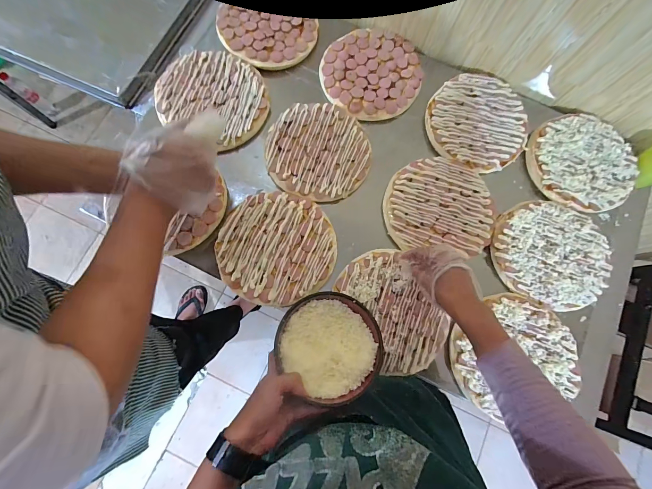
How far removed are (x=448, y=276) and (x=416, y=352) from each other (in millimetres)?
167

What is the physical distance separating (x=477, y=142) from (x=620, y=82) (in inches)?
9.69

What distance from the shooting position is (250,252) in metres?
0.513

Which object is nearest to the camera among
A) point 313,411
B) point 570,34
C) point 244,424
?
point 244,424

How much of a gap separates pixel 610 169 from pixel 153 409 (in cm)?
95.8

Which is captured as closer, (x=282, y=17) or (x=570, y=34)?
(x=570, y=34)

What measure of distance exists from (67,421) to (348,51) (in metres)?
0.689

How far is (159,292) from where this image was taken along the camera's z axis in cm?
126.6

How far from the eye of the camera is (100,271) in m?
0.274

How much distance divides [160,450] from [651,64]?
171.8 centimetres

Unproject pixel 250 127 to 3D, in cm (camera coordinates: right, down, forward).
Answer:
(-14.4, -22.1, 56.9)

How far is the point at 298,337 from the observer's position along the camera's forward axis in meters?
0.426

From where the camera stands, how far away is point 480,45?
0.583 meters

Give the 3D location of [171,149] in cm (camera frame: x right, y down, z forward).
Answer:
(-17.5, -10.7, 34.0)

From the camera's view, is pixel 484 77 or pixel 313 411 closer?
pixel 313 411

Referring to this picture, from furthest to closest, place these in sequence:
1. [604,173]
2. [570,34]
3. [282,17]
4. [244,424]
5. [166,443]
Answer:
[166,443], [282,17], [604,173], [570,34], [244,424]

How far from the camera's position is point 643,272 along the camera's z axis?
2.996ft

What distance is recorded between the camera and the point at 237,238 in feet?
1.695

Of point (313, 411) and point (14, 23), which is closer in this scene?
point (313, 411)

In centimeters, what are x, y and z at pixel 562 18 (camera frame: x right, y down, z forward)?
(38.0, -36.2, 48.3)

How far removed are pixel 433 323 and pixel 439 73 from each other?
0.560 meters

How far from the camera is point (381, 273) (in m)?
0.515

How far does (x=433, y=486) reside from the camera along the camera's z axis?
264mm
